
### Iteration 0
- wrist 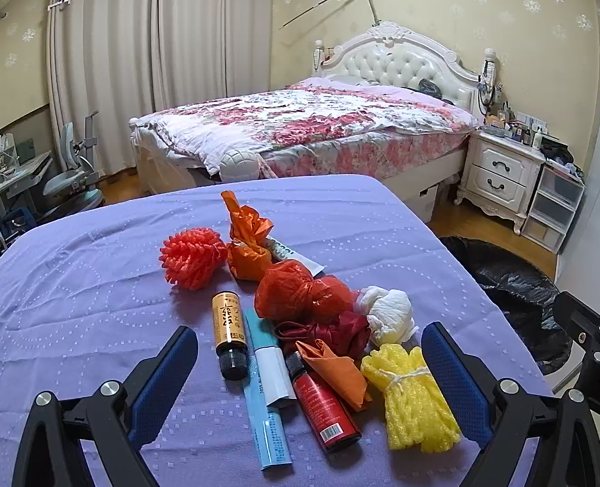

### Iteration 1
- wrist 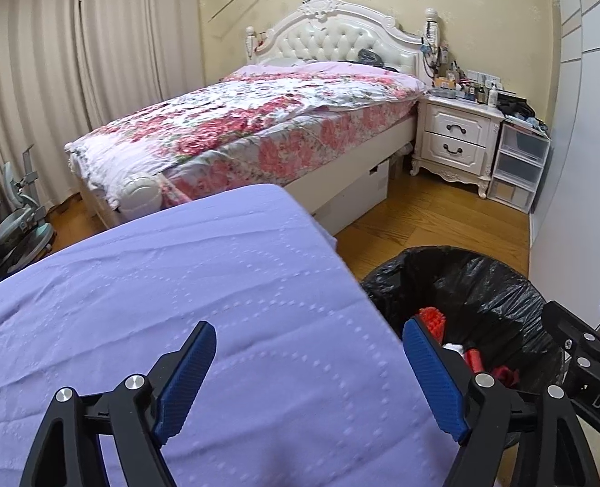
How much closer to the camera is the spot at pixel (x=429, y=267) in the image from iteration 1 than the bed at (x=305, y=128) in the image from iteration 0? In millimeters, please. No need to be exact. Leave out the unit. 421
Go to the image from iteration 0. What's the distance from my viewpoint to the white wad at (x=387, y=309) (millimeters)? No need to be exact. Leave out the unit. 183
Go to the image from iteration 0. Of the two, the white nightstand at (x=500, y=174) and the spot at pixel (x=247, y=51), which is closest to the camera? white nightstand at (x=500, y=174)
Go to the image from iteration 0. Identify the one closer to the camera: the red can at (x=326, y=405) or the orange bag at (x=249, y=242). red can
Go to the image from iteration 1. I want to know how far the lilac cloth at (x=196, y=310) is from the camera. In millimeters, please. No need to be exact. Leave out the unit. 211
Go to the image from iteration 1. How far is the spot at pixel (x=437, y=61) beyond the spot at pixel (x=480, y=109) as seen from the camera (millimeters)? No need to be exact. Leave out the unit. 224
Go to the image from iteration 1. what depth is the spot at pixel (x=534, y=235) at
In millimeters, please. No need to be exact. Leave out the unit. 1074
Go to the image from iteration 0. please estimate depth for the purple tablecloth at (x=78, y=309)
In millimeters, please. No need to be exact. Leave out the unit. 219
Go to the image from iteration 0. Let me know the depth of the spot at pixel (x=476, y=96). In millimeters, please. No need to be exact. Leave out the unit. 1567
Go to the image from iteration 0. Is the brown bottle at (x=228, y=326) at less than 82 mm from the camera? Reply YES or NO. NO.
